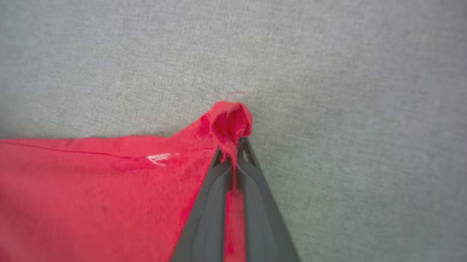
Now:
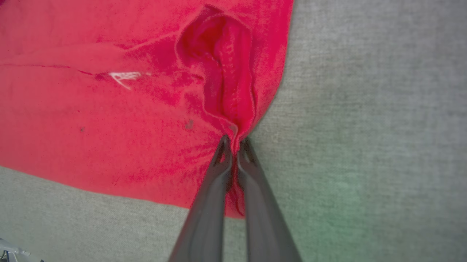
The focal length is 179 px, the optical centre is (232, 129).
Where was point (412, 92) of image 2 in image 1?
out of view
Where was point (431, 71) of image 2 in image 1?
out of view
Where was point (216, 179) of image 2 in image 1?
on the gripper
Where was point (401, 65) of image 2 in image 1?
out of view
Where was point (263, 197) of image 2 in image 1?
on the gripper
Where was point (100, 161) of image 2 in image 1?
out of view
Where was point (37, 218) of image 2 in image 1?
out of view
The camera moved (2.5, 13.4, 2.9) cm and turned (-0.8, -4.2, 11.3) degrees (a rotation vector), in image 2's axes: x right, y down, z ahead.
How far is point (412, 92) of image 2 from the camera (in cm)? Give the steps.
Same point in image 1: out of view, so can't triangulate
Depth ~ 7.4 cm
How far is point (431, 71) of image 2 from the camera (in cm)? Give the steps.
Same point in image 1: out of view, so can't triangulate
Depth ~ 7.2 cm
